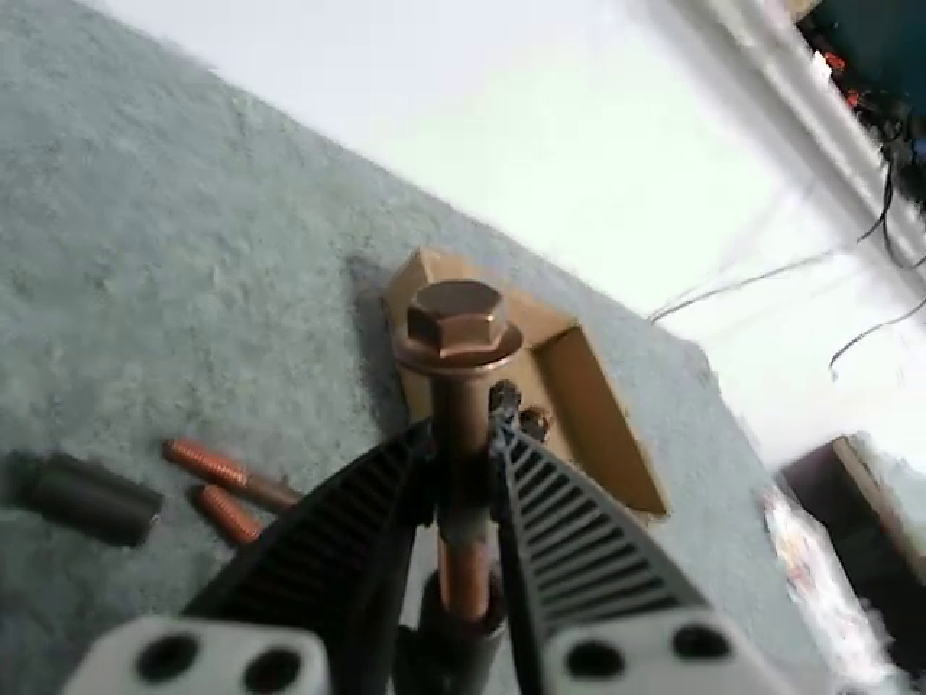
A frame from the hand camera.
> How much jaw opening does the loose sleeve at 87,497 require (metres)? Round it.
approximately 0.02m
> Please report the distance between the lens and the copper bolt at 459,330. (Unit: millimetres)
approximately 106mm
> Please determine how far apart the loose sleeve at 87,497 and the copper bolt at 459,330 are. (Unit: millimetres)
approximately 143mm
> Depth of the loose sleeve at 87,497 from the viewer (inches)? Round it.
approximately 7in
